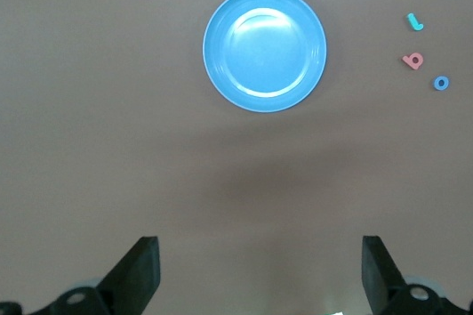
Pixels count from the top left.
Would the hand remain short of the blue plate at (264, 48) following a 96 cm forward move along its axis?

No

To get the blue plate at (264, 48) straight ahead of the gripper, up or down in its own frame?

Up

